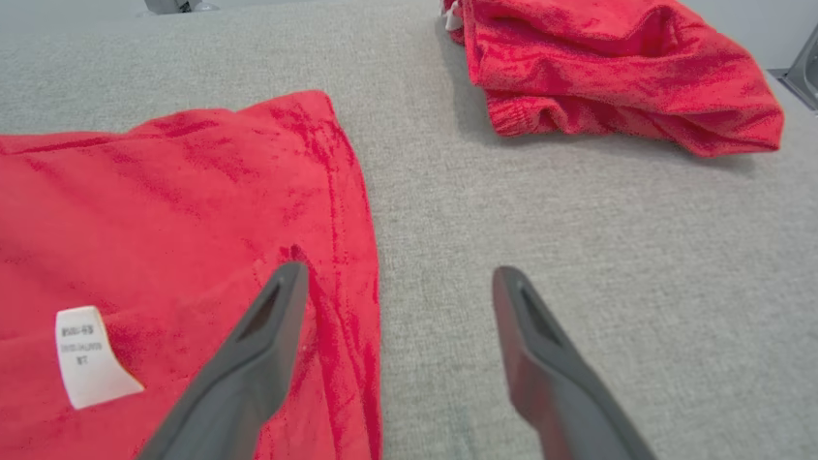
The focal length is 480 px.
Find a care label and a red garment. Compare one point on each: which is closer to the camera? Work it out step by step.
Care label: pixel (99, 382), depth ≈ 14.5 cm
Red garment: pixel (597, 60), depth ≈ 21.0 cm
Comparison: 14.5 < 21.0
Closer: care label
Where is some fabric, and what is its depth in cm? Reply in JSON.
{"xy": [796, 338], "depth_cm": 17.3}
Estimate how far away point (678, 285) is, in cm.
18.6
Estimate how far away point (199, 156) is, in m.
0.213
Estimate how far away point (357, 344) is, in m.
0.162
